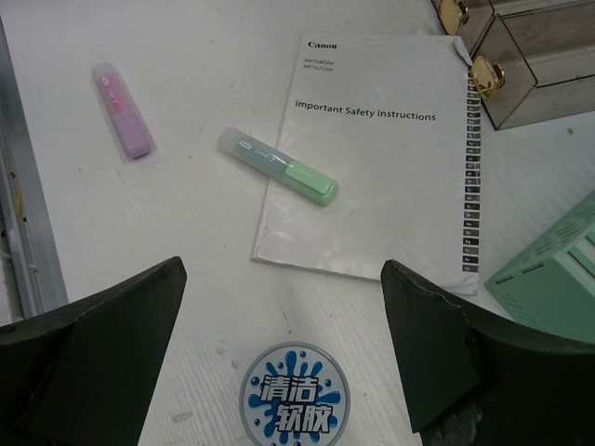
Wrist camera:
After turning the picture upside down, would the pink highlighter at column 124, row 110 end up nearer the bottom edge than the blue splash lid?
Yes.

If the image were rotated 180 degrees, which side of the white instruction booklet would the green highlighter at column 279, row 165 be on, left or right?
Right.

When the pink highlighter at column 124, row 110 and the blue splash lid are slid together sideways, which edge of the pink highlighter at column 124, row 110 makes contact, right or left?
Right.

A hand sweeping in sideways from the right side of the frame would come level with which one first, the pink highlighter at column 124, row 110 or the blue splash lid?
The blue splash lid.

Would a robot that believes the green highlighter at column 279, row 165 is further right than the white instruction booklet in this view be mistaken?
Yes.

If someone denied that the green highlighter at column 279, row 165 is nearer the camera than the blue splash lid, would they be wrong or right?
Right.

